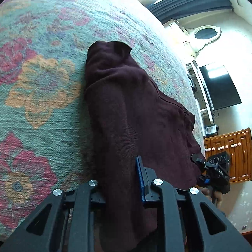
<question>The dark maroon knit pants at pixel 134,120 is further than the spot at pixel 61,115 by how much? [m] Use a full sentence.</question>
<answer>How much farther the dark maroon knit pants at pixel 134,120 is than the spot at pixel 61,115 from the camera: 0.045 m.</answer>
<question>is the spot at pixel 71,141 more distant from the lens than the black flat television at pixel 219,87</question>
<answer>nope</answer>
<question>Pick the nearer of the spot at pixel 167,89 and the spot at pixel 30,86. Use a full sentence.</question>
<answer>Looking at the spot at pixel 167,89 and the spot at pixel 30,86, the camera sits closer to the spot at pixel 30,86.</answer>
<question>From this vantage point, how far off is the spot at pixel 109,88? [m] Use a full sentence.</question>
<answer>The camera is separated from the spot at pixel 109,88 by 0.106 m.</answer>
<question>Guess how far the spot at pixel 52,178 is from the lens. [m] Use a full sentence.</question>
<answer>From the viewpoint of this photo, the spot at pixel 52,178 is 0.073 m away.</answer>
